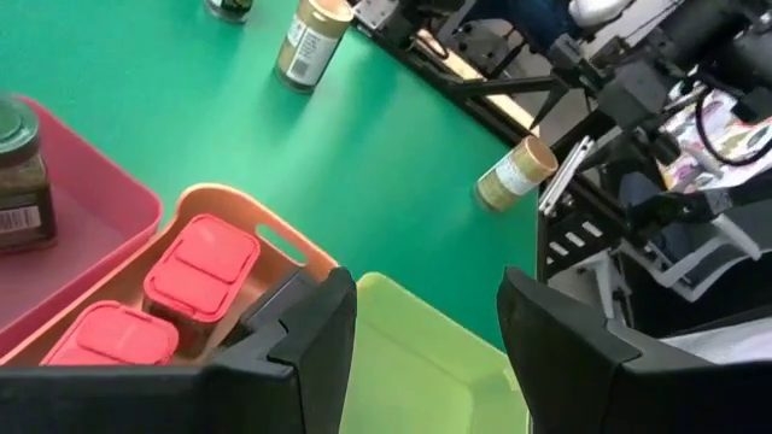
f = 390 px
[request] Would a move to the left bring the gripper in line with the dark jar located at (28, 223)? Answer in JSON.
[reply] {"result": true}
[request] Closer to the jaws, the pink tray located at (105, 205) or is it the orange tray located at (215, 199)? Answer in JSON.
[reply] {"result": "orange tray"}
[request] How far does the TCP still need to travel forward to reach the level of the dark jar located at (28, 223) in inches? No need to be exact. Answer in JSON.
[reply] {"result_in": 5}
